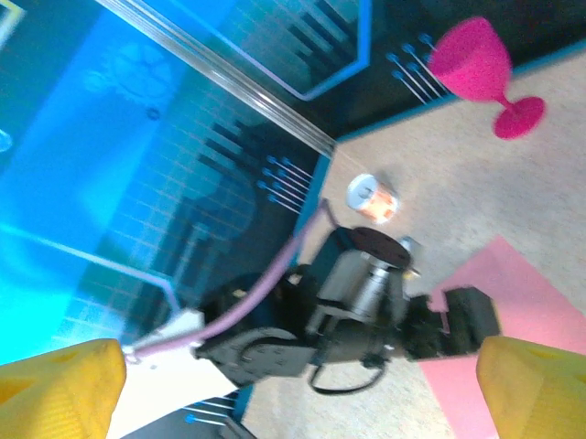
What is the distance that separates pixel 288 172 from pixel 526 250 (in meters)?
0.617

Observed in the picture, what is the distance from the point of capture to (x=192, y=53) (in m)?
0.809

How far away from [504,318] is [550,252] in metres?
0.096

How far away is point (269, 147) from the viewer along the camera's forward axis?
0.930 metres

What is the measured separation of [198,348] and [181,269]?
544mm

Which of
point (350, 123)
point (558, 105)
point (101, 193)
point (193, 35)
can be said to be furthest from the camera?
point (350, 123)

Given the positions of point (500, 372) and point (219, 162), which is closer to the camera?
point (500, 372)

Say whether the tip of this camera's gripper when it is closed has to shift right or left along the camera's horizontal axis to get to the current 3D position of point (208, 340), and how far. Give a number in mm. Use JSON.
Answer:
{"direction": "left", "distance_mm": 67}

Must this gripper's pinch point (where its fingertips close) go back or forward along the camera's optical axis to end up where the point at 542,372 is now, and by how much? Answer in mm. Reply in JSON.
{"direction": "back", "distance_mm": 23}

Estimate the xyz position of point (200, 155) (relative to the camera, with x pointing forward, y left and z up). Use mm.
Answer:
(828, 218, 156)

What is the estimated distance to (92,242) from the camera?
2.283 feet

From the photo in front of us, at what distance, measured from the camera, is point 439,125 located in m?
0.674

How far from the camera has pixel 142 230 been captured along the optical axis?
0.748m

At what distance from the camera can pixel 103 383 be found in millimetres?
85

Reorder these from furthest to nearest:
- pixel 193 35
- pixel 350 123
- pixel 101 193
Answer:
pixel 350 123 → pixel 193 35 → pixel 101 193

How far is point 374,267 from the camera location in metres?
0.277

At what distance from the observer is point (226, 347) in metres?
0.264

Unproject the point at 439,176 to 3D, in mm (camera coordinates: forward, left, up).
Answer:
(618, -252, 80)

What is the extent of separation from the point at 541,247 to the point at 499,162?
0.516 feet

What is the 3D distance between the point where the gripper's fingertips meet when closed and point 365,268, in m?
0.193

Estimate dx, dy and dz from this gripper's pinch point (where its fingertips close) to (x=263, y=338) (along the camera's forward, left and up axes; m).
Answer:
(0.174, 0.025, -0.052)

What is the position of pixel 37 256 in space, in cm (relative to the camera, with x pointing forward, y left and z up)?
(64.6, 46.7, -6.1)

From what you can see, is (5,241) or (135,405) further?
(5,241)

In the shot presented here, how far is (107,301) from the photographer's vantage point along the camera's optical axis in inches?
27.64

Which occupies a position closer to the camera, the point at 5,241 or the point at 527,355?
the point at 527,355

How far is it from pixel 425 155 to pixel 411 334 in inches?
16.61

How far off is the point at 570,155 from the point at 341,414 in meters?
0.493
